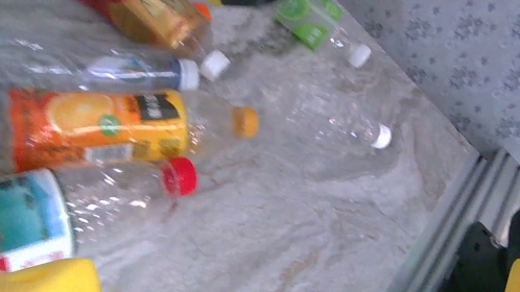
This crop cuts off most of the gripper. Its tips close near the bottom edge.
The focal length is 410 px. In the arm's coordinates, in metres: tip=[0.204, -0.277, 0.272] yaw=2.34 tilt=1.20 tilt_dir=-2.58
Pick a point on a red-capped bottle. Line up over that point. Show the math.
Red-capped bottle: pixel (20, 212)
Where the gripper would land: below the picture
Offset right in the picture ≈ -0.088 m
Offset up in the picture ≈ 0.083 m
Picture right, in the arm's axes = (cos(yaw), sin(yaw)) = (cos(2.34), sin(2.34)) = (-0.696, 0.718)
Picture up, in the arm's axes = (-sin(yaw), cos(yaw)) = (-0.718, -0.696)
Move = offset right × picture right + offset up × picture up = -0.088 × (-0.696, 0.718) + 0.083 × (-0.718, -0.696) = (0.002, -0.121) m
Target = tip + move = (0.204, -0.277) + (0.002, -0.121) = (0.206, -0.398) m
Distance to move = √(0.002² + (-0.121)²) = 0.121 m
Lined up before the move (within 0.02 m)? 0.121 ≥ 0.02, so no
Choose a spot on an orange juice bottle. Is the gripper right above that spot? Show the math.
Orange juice bottle: pixel (98, 127)
Where the gripper would land: below the picture
Offset right in the picture ≈ -0.067 m
Offset up in the picture ≈ 0.159 m
Picture right, in the arm's axes = (cos(yaw), sin(yaw)) = (cos(2.34), sin(2.34)) = (-0.696, 0.718)
Picture up, in the arm's axes = (-sin(yaw), cos(yaw)) = (-0.718, -0.696)
Move = offset right × picture right + offset up × picture up = -0.067 × (-0.696, 0.718) + 0.159 × (-0.718, -0.696) = (-0.068, -0.159) m
Target = tip + move = (0.204, -0.277) + (-0.068, -0.159) = (0.136, -0.436) m
Distance to move = √((-0.068)² + (-0.159)²) = 0.173 m
Lined up (within 0.02 m)? 0.173 ≥ 0.02, so no
